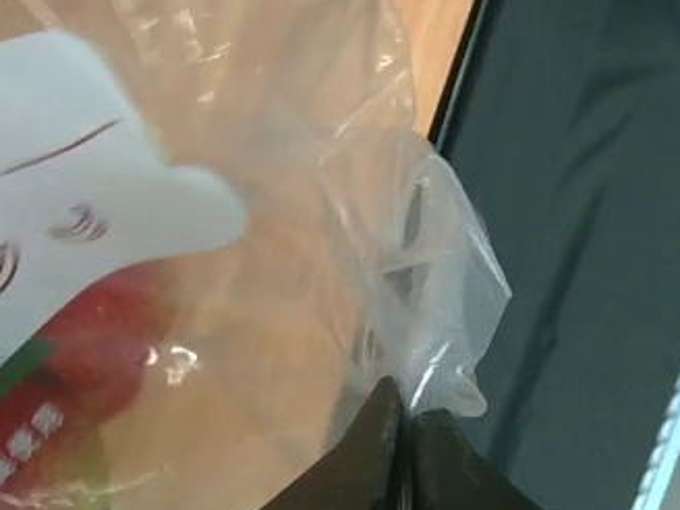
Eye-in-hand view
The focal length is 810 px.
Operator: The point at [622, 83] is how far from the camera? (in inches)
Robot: 11.3in
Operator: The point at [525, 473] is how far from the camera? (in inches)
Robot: 11.8in
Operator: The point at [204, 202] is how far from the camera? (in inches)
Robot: 10.2in
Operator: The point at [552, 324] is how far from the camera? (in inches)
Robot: 11.5in
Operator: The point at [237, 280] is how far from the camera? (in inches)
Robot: 10.9in
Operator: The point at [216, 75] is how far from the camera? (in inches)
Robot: 10.6in
